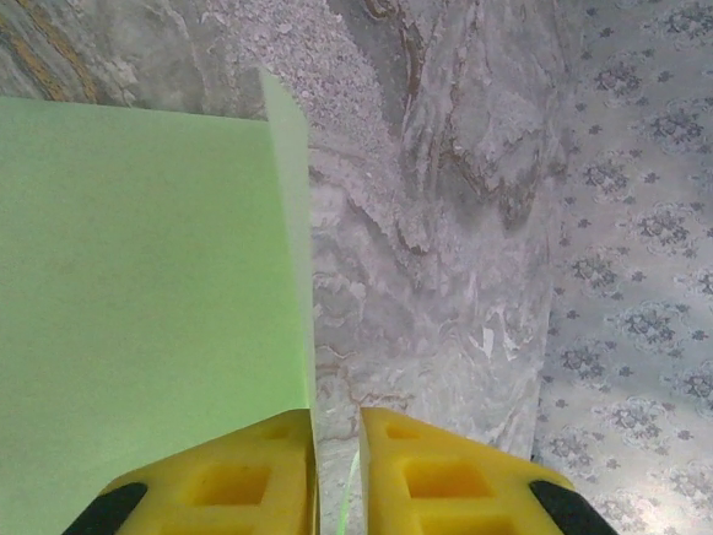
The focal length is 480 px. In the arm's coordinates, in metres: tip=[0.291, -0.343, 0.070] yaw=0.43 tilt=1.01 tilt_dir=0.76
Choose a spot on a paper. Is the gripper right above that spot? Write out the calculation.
Paper: at (139, 304)
Where the gripper would land: (176, 378)
Gap right in the image: about -0.007 m
Gap up in the image: about 0.020 m
Image right, in the arm's axes = (cos(yaw), sin(yaw)) = (cos(0.43), sin(0.43)) = (0.909, 0.417)
Image up, in the arm's axes = (-sin(yaw), cos(yaw)) = (-0.417, 0.909)
Move = gap right * image right + gap up * image up = -0.007 * (0.909, 0.417) + 0.020 * (-0.417, 0.909) = (-0.015, 0.015) m
Goal = tip + move = (0.291, -0.343) + (-0.015, 0.015) = (0.276, -0.328) m
Distance to move = sqrt((-0.015)^2 + 0.015^2) = 0.021 m
Lined up (within 0.02 m)? 0.021 >= 0.02, so no
